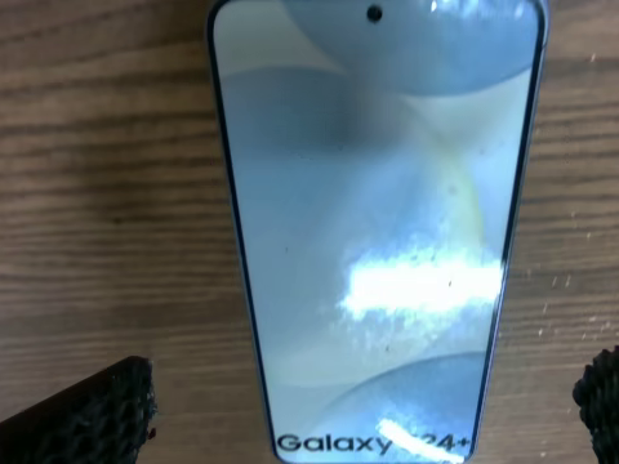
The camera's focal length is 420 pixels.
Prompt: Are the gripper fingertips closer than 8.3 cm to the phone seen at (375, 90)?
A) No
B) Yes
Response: B)

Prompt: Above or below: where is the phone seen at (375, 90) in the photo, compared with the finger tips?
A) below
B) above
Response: B)

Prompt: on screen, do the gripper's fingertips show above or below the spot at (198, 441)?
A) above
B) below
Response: A)

